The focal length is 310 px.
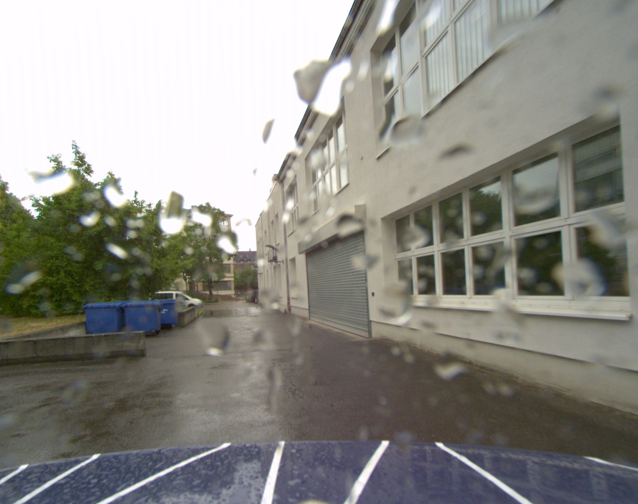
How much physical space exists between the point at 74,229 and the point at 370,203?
43.9ft

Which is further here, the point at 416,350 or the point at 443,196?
the point at 416,350

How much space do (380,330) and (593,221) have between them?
16.6 feet

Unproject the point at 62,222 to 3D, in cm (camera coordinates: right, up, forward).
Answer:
(-1161, 139, 1283)

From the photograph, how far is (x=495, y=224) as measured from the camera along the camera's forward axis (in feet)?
29.4

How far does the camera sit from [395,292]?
7.93 meters

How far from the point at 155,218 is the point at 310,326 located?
35.8 ft

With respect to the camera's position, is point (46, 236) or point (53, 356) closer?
point (53, 356)

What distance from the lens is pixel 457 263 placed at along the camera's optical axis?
378 inches

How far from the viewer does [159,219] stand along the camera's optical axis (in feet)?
59.7

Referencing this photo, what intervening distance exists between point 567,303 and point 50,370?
9052 mm

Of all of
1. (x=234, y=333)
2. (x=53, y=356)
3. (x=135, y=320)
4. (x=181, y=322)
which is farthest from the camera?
(x=181, y=322)

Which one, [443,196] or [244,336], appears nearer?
[443,196]

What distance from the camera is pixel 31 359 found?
5.61 metres

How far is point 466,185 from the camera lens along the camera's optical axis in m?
5.68

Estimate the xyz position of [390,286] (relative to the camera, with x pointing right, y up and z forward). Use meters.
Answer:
(1.73, -0.89, 7.92)

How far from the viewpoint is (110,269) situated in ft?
44.7

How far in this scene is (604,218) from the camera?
3.87 meters

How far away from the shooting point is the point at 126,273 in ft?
48.1

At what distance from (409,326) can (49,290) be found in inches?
592

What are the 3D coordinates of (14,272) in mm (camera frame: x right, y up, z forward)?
(-13483, -858, 12082)

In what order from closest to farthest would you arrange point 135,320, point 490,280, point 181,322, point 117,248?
point 490,280 → point 135,320 → point 181,322 → point 117,248

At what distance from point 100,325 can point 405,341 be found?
10073mm
